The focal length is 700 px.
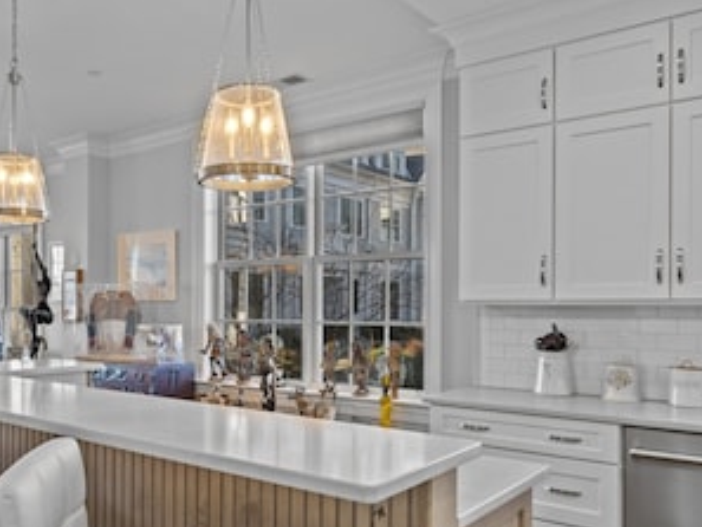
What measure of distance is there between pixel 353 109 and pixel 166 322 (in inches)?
87.3

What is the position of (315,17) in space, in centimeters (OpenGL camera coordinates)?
(-21, 125, -371)

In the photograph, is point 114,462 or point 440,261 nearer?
point 114,462

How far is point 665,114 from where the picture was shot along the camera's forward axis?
3.31 meters

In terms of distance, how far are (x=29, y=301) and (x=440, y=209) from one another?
4312 millimetres

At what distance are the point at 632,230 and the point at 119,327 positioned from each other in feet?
12.6

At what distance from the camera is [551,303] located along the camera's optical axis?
11.7 ft

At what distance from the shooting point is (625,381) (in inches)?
137

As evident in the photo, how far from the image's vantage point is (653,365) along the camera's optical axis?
3.56m

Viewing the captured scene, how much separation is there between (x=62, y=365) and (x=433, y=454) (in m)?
2.46

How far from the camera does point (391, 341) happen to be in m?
4.50

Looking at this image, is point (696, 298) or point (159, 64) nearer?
point (696, 298)

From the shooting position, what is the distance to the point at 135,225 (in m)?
5.72

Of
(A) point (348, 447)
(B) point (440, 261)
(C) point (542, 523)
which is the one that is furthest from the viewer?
(B) point (440, 261)

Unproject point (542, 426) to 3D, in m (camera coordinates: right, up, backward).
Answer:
(0.80, -0.72, -3.22)

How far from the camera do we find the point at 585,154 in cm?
347

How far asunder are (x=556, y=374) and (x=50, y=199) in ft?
15.5

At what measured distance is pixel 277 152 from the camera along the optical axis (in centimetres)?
208

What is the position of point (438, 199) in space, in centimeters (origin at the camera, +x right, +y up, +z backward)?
(47, 36, -425)

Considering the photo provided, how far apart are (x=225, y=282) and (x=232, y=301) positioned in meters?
0.16

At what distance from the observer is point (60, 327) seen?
5828 millimetres

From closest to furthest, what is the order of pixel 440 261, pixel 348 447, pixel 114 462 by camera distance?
pixel 348 447 → pixel 114 462 → pixel 440 261

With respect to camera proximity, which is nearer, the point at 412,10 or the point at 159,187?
the point at 412,10
